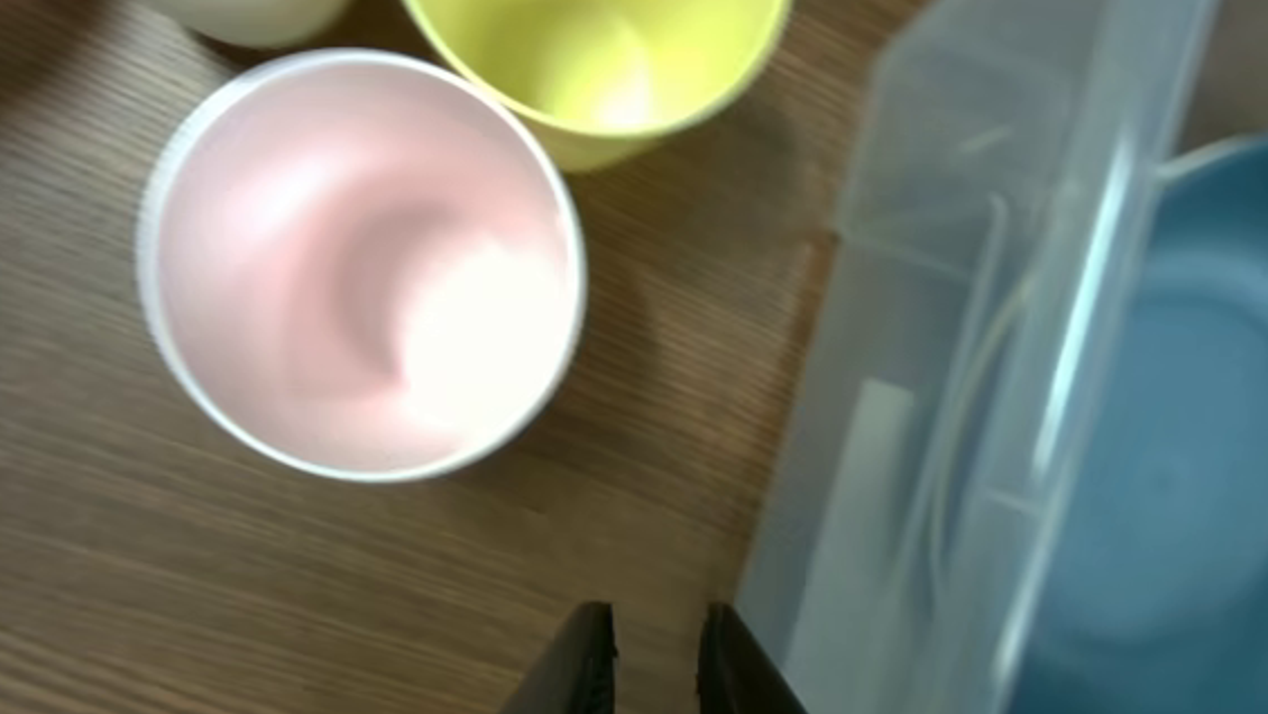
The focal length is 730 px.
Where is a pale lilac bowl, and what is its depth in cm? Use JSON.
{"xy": [364, 263], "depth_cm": 20.4}
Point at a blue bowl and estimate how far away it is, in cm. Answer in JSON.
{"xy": [1204, 663], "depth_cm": 23.2}
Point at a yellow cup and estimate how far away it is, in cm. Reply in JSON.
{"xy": [613, 55], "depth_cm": 21.9}
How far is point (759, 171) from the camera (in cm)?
23.3
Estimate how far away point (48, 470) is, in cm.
19.7
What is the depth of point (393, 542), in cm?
21.7
